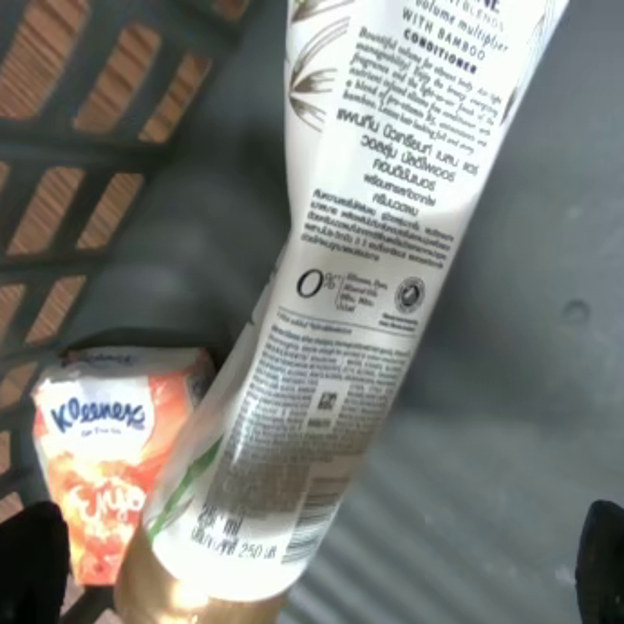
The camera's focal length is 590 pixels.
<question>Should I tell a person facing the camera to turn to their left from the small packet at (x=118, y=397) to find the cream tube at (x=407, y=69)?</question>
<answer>Yes</answer>
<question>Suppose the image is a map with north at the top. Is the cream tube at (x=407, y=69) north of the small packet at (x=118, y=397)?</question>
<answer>Yes</answer>
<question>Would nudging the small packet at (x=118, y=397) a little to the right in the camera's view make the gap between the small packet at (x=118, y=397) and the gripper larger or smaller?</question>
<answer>Smaller</answer>
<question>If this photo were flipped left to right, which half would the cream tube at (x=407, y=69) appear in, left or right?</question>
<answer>Left</answer>
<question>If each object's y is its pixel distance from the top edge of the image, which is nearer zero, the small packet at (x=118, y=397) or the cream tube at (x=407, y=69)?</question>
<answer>The cream tube</answer>
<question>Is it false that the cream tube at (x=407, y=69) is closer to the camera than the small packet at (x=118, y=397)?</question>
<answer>No</answer>
